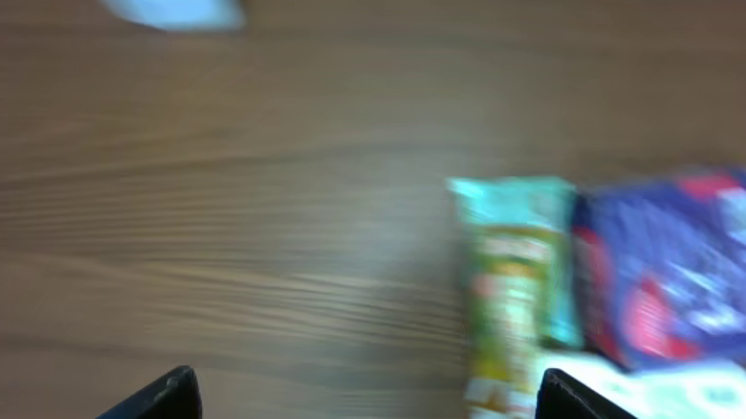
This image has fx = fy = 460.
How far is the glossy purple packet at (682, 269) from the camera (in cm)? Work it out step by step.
Actual span ≈ 12.1 cm
Edges: (667, 179), (698, 359)
Span in pixels = √((698 - 667)² + (359 - 179)²) = 183 px
Depth = focal length · actual span / span in pixels = 460 · 12.1 / 183 = 30.4 cm
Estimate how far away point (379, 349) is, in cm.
37.5
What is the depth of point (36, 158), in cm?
40.9
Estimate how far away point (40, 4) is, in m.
0.421
